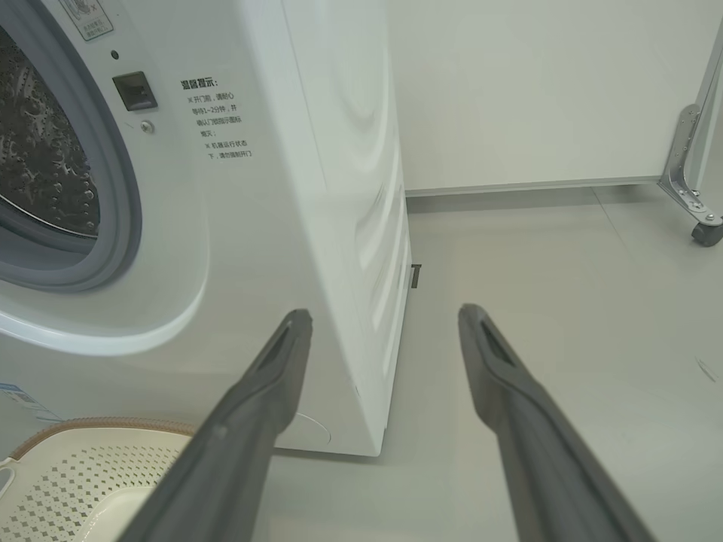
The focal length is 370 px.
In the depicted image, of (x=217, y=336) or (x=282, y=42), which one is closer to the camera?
(x=282, y=42)

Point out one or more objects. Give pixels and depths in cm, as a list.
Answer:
- caster [706, 229]: 69.6 cm
- basket [78, 481]: 49.8 cm

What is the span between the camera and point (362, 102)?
36.5 cm

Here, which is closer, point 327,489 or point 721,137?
point 327,489

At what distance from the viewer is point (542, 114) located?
2.584ft

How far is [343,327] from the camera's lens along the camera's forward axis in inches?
13.30

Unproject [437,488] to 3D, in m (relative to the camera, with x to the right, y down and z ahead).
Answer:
(0.095, 0.273, 0.460)

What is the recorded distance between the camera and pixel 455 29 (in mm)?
716

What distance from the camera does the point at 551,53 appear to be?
0.712 meters

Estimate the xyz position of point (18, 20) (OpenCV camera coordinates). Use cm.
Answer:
(-20.2, -14.8, 22.0)

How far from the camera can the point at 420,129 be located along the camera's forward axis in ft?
2.780

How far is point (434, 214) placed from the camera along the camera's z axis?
995 millimetres

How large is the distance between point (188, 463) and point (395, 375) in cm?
56.4

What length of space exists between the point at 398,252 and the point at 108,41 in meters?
0.462

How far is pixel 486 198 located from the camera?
39.91 inches

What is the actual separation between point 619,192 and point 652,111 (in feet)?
0.765

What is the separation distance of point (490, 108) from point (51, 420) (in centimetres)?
99.8
